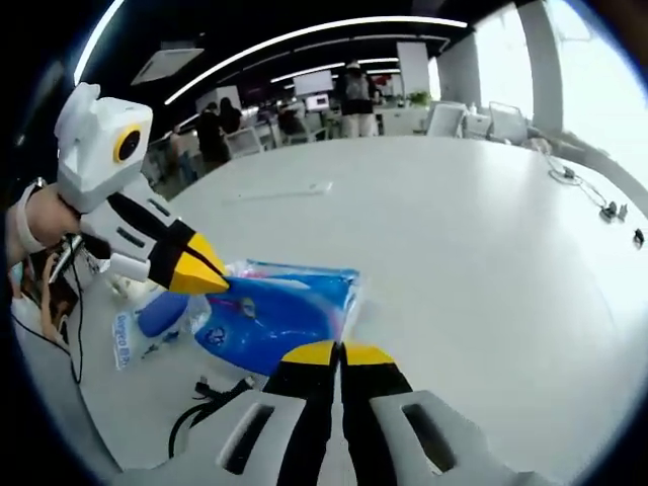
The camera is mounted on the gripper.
Question: closest to cam between pixel (369, 366) and pixel (517, 233)? Format: JSON
Answer: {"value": "pixel (369, 366)"}

Question: Are the camera and pixel (454, 270) more than 80 mm apart? Format: JSON
Answer: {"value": true}

Question: Estimate the distance from the camera to pixel (455, 89). (in millimeters) Format: JSON
Answer: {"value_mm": 3239}

Question: So is pixel (194, 197) further from the camera than 1000 mm, would you say? Format: JSON
Answer: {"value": false}

Question: What distance separates pixel (369, 366) from pixel (455, 89) in millimeters? Format: JSON
Answer: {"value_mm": 5478}

Question: Depth reading at pixel (303, 80) in millimeters? Format: JSON
Answer: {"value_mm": 2529}

